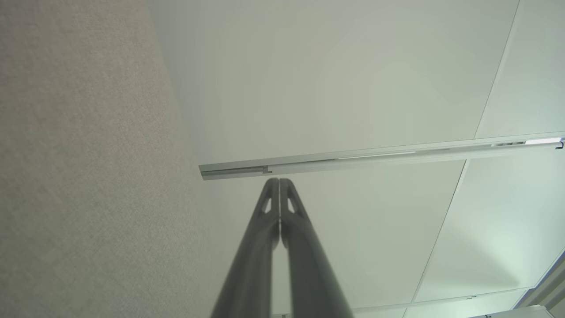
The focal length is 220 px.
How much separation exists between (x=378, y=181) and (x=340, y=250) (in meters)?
0.384

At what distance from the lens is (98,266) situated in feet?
0.560

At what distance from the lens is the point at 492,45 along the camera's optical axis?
0.633 m

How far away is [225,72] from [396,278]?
1.290 meters

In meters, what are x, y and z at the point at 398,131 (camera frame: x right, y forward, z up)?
(0.406, 0.753, 0.131)

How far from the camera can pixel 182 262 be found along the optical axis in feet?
1.018

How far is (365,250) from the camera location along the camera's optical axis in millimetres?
1024

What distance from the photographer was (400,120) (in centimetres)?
73.3

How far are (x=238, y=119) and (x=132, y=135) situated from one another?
45.9 centimetres

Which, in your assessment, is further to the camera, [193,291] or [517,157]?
[517,157]

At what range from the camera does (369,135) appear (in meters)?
0.749

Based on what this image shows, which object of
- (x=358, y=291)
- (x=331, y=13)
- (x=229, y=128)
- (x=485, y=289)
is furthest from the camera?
(x=485, y=289)

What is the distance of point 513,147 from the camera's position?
81.3 cm

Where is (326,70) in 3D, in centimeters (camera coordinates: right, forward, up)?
(13.0, 63.7, 29.2)

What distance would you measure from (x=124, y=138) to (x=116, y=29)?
0.413 feet

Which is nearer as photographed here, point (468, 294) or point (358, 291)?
point (358, 291)

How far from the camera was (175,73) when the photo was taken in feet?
1.940

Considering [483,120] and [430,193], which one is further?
[430,193]

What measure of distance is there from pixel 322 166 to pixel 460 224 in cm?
77.7

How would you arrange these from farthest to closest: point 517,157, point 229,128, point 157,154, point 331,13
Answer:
point 517,157 > point 229,128 > point 331,13 > point 157,154

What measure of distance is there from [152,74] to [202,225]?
0.271 metres

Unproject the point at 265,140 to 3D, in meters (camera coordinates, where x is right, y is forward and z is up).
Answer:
(-0.058, 0.724, 0.095)

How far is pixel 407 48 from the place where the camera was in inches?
24.56
